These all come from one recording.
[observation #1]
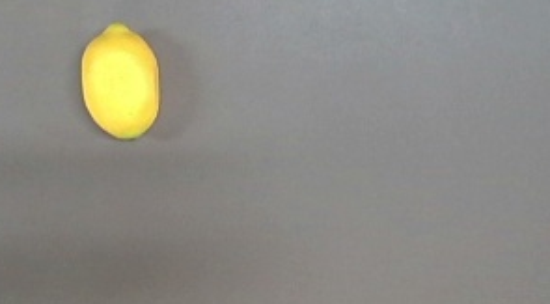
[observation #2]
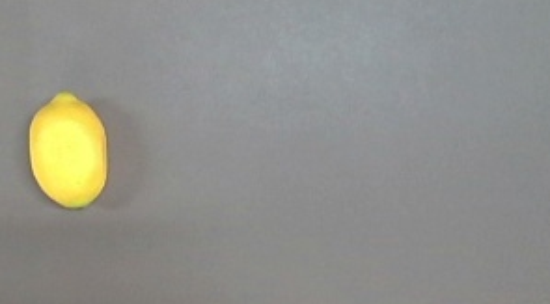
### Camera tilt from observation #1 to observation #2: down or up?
Up

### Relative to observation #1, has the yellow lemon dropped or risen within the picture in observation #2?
Dropped

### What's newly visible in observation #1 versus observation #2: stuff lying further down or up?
Down

